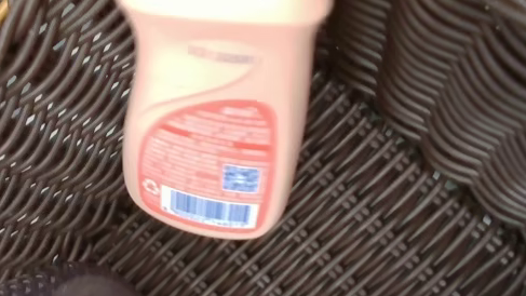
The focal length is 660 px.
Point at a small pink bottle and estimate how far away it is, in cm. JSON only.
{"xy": [225, 30], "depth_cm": 15.7}
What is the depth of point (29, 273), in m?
0.23
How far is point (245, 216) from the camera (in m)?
0.20
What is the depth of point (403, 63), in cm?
18.8
